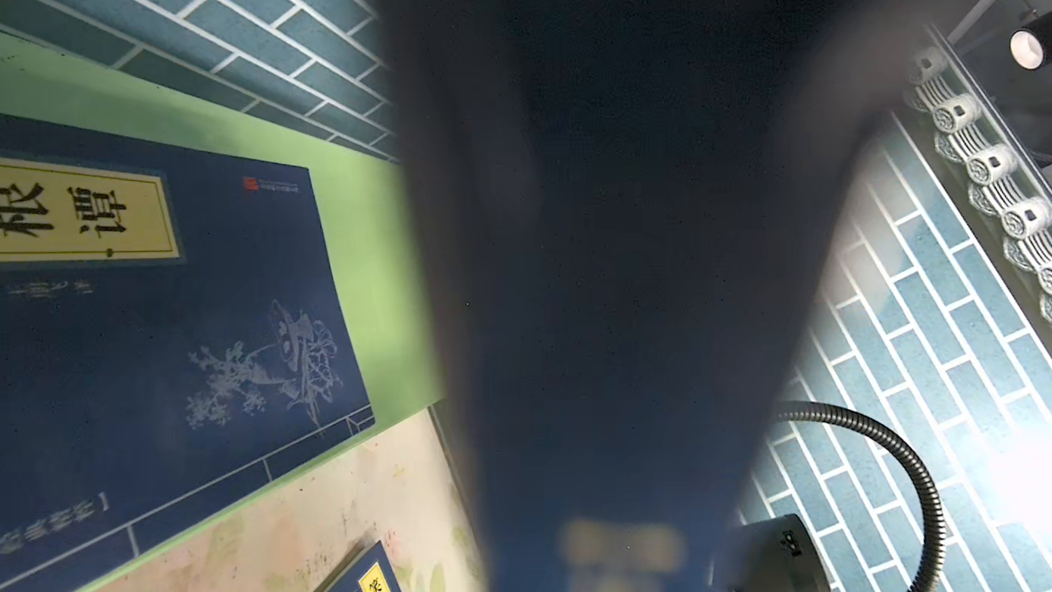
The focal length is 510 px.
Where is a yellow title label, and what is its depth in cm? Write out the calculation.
Location: (24, 223)
Opposite edges: (22, 161), (22, 261)
Size in pixels = 261 - 161 = 100 px
True size ≈ 3.0 cm
Depth = focal length * true size / size in pixels = 510 * 3.0 / 100 = 15.3 cm
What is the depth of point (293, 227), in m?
0.243
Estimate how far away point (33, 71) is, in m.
0.203
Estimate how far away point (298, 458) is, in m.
0.202
